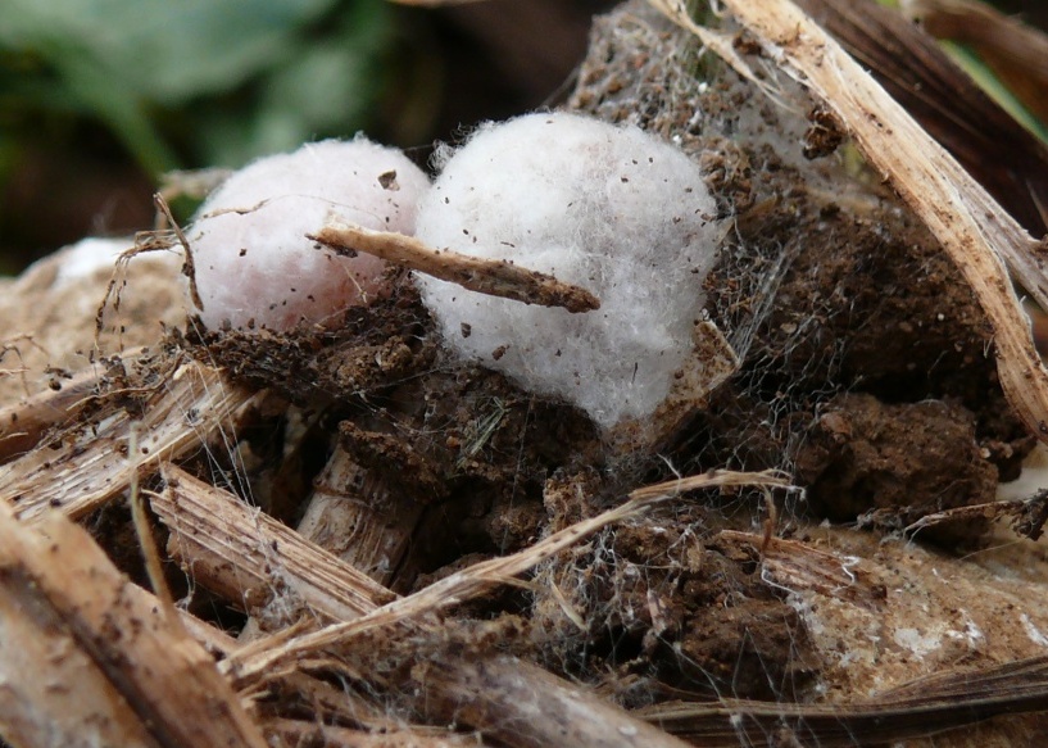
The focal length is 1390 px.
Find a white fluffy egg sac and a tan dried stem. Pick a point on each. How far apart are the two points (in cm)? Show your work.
White fluffy egg sac: at (581, 241), depth ≈ 4.6 cm
Tan dried stem: at (498, 567), depth ≈ 4.1 cm
Difference across the image ≈ 1.0 cm
Depth difference = 4.6 - 4.1 = 0.5 cm
Total distance = √(difference across the image² + depth difference²) = √(1.0² + 0.5²) = 1.1 cm
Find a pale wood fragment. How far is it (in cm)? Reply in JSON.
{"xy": [461, 267], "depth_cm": 4.4}
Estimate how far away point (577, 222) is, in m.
0.046
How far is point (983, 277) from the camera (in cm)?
4.6
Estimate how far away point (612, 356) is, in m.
0.046
